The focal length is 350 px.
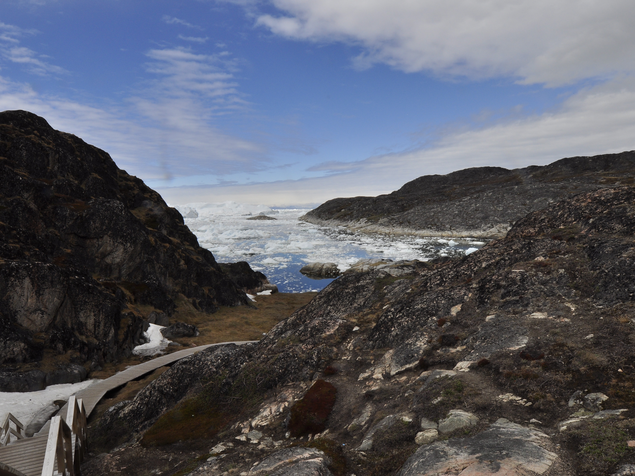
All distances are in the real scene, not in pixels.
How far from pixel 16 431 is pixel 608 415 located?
24.6m

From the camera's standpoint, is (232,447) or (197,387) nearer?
(232,447)

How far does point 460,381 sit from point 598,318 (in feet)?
19.3

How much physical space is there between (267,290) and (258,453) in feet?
204

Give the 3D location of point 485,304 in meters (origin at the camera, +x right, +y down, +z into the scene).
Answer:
(7.67, 3.07, 16.27)

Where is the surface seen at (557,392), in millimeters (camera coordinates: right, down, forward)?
(6508, 4200, 9728)

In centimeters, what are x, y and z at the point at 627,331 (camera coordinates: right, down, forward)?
(974, 294, 1136)

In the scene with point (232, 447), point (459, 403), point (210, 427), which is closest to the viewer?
point (459, 403)

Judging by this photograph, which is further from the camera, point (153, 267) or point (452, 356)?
point (153, 267)

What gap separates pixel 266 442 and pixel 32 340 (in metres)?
26.5

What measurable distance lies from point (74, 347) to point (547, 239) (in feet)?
121

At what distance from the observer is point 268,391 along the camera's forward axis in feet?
54.7

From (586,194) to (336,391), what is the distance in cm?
1923

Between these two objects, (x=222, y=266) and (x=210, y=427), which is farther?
(x=222, y=266)

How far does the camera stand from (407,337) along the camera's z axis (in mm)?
16254

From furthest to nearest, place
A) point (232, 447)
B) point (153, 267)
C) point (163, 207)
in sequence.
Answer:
point (163, 207)
point (153, 267)
point (232, 447)

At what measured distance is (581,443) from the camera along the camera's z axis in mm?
7345

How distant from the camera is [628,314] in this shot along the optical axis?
12292 mm

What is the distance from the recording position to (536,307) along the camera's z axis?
14676 mm

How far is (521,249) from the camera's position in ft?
62.7

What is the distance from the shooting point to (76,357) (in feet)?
96.1

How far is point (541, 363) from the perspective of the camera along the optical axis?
1113cm

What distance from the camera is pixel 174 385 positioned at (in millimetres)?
19356
